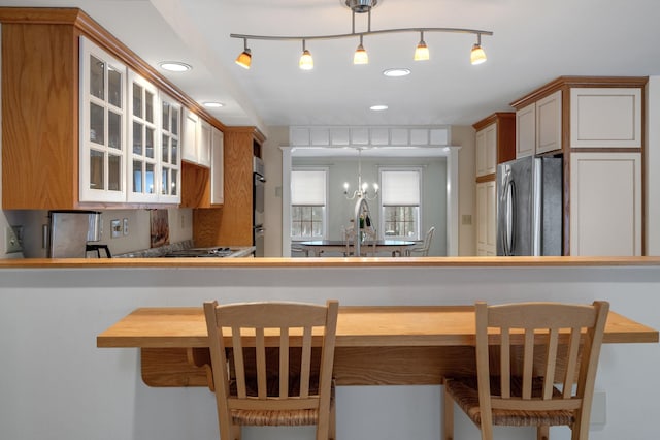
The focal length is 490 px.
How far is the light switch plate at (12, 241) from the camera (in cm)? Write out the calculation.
Edges: (13, 225), (13, 254)
Real size ≈ 12.8 cm
Size in pixels = 254 − 225 = 29 px
Distance from the camera = focal length × real size ÷ size in pixels = 490 × 12.8 ÷ 29 = 216.3 cm
